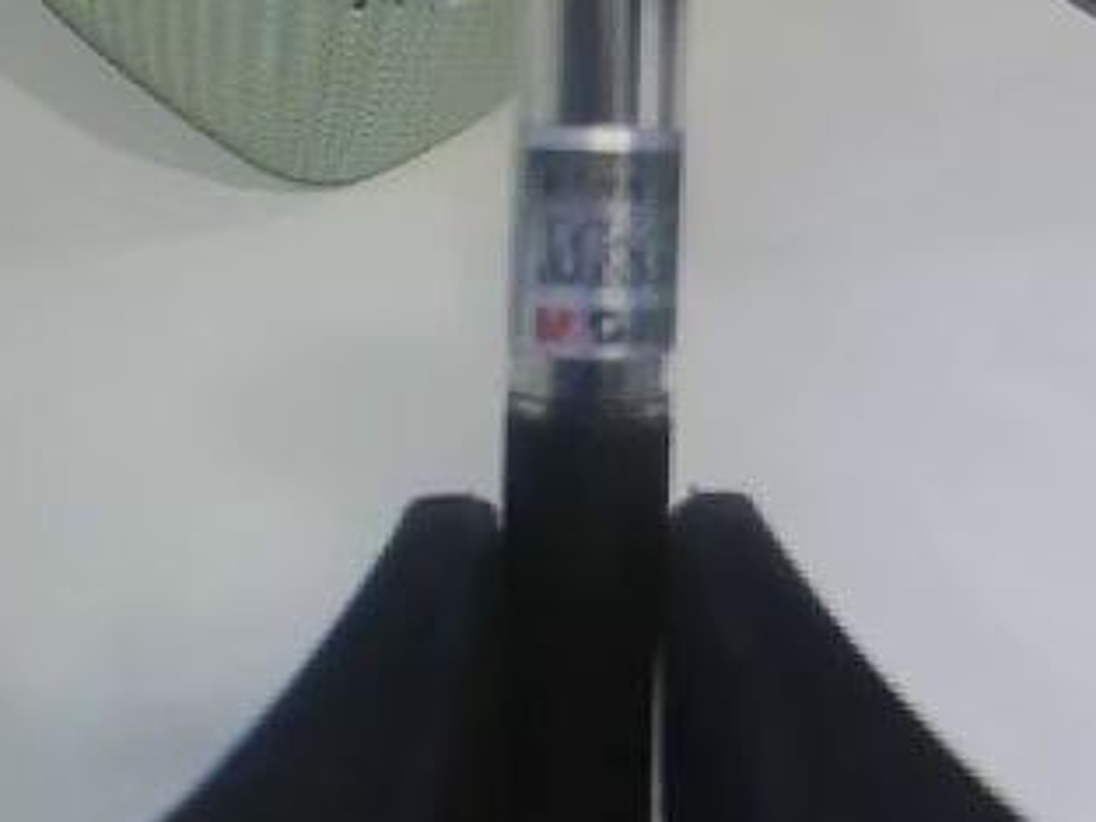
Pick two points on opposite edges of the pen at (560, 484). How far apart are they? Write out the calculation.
True size ≈ 1.0 cm
Opposite edges: (501, 482), (665, 489)
Apparent size = √((665 - 501)² + (489 - 482)²) = 164 px
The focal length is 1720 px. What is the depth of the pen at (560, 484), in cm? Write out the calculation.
Distance = focal length × true size / apparent size = 1720 × 1.0 / 164 = 10.5 cm
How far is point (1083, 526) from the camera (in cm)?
49.3
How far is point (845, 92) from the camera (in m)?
0.62
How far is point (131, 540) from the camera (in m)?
0.42
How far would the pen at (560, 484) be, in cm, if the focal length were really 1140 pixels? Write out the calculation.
Distance = focal length × true size / apparent size = 1140 × 1.0 / 164 = 7.0 cm
